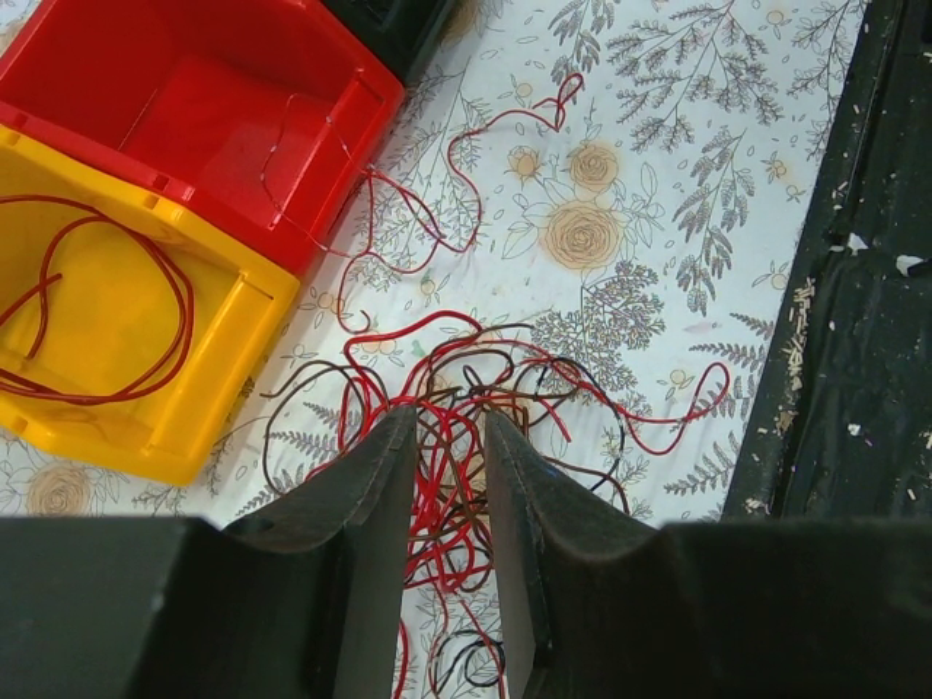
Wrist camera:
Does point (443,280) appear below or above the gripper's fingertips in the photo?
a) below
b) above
b
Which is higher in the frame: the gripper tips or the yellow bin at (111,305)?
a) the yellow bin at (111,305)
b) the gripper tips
a
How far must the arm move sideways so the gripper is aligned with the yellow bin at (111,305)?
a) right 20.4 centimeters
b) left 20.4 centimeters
b
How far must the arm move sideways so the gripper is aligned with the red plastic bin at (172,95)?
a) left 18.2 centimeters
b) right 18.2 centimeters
a
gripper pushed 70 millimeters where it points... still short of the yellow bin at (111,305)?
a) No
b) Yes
b
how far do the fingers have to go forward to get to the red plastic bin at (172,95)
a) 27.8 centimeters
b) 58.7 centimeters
a
